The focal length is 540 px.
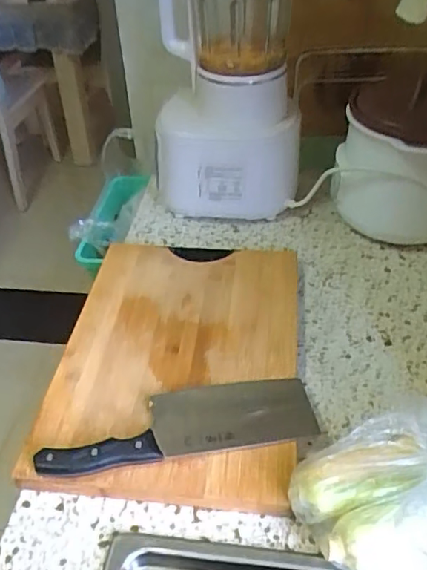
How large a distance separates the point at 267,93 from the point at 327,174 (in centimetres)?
15.5

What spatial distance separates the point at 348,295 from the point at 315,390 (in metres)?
0.179

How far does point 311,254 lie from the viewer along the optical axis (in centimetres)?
85.7

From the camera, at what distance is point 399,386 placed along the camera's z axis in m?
0.659

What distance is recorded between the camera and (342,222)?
0.914 m

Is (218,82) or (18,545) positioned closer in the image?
(18,545)

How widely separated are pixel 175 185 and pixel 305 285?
0.921ft

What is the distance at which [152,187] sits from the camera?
3.157ft

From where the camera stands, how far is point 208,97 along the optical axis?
0.852 metres

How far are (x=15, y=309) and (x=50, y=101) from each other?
1.017 m

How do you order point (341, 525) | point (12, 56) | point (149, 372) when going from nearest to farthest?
1. point (341, 525)
2. point (149, 372)
3. point (12, 56)

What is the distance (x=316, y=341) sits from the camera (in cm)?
71.9

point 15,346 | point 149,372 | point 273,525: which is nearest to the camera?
point 273,525

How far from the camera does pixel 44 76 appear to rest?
2297 millimetres

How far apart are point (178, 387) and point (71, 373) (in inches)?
5.26

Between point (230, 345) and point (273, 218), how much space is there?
1.012 ft

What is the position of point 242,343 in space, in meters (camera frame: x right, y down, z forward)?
(0.036, 0.073, 0.684)

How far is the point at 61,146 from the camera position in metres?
2.616

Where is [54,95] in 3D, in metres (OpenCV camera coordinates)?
(-0.695, -0.828, 2.336)

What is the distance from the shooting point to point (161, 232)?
91.5 centimetres

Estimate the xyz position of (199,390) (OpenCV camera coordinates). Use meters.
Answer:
(-0.017, 0.121, 0.627)

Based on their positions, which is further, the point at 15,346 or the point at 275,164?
the point at 15,346

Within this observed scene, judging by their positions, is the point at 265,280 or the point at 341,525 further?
the point at 265,280
